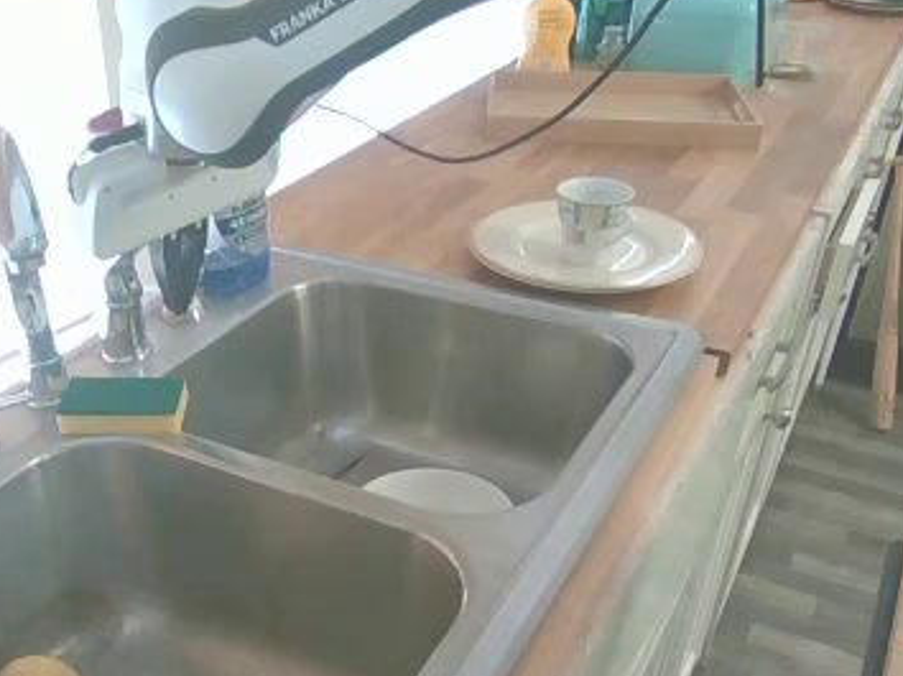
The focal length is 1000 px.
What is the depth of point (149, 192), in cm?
78.8
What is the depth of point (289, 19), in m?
0.57
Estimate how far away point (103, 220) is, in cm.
76.7
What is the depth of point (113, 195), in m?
0.76
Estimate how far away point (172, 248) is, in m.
0.85
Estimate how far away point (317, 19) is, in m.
0.57
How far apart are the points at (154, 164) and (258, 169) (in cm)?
11.9
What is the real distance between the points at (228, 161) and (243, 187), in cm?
21.1
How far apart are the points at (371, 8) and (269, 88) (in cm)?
7.8
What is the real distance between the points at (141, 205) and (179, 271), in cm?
9.6
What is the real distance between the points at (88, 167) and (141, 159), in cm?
4.2
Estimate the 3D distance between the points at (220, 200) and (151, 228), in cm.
7.3
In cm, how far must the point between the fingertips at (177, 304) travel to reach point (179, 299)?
2.0
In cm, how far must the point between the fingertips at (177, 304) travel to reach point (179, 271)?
4.7
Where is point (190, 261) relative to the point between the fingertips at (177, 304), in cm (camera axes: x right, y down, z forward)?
1.6, -3.2, -3.8
